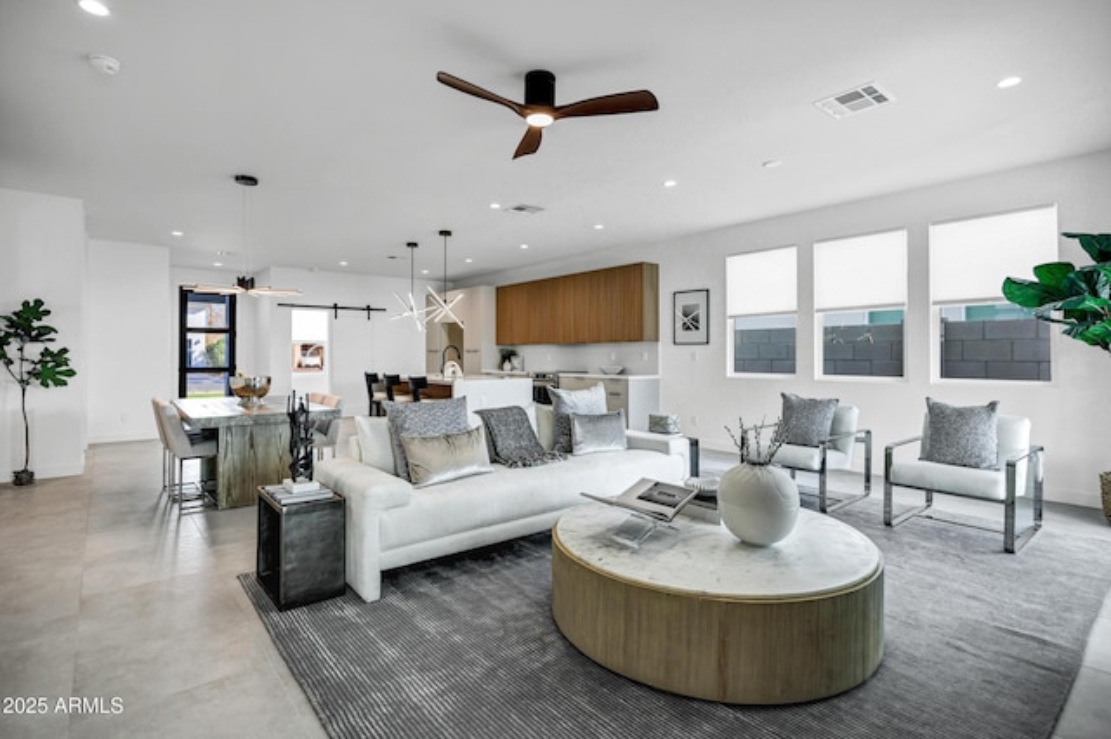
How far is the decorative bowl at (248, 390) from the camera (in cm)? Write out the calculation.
Edge pixels: (230, 386), (271, 386)
True size: about 37.7 cm
Size in the image = 271 - 230 = 41 px
Focal length: about 570 px
Distance = focal length * true size / size in the image = 570 * 37.7 / 41 = 524.1 cm
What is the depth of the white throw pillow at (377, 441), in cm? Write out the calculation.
Edge pixels: (375, 416), (384, 472)
True size: about 34.6 cm
Size in the image = sqrt((384 - 375)^2 + (472 - 416)^2) = 57 px
Distance = focal length * true size / size in the image = 570 * 34.6 / 57 = 346.0 cm
